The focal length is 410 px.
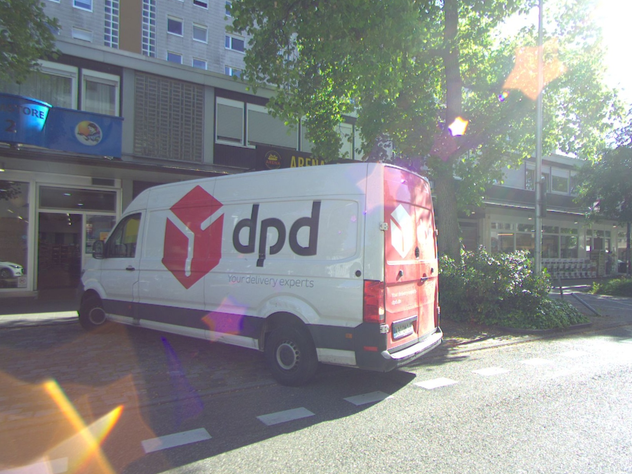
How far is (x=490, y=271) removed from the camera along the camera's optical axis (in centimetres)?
910

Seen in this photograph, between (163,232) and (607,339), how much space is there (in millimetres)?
7625

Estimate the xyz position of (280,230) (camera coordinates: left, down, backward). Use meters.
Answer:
(0.41, -0.08, -4.90)

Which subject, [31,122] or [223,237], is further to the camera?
[31,122]

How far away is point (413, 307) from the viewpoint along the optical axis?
489 centimetres

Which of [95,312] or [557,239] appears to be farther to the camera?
[557,239]

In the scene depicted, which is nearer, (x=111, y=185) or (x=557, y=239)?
(x=111, y=185)

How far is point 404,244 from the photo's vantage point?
15.8ft

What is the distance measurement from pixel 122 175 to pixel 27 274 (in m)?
3.70

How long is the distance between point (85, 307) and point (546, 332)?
28.2 ft

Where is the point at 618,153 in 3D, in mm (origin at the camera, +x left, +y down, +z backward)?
(-11984, -3159, -16134)

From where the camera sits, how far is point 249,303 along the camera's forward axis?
5094mm

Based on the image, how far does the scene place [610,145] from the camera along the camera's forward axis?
16165 millimetres

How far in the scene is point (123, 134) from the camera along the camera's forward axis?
12.8 metres

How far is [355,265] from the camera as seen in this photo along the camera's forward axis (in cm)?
435

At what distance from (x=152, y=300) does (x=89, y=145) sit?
614 centimetres

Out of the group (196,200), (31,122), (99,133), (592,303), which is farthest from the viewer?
(592,303)

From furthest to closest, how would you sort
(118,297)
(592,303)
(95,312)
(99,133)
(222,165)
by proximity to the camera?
(222,165) → (592,303) → (99,133) → (95,312) → (118,297)

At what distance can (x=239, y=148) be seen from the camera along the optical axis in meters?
14.7

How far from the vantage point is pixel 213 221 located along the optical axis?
567 centimetres

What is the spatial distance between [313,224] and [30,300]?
898 centimetres

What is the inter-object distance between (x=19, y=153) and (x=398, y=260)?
9717 millimetres

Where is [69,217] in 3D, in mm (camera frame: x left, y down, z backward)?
(17170, -1289, -29014)
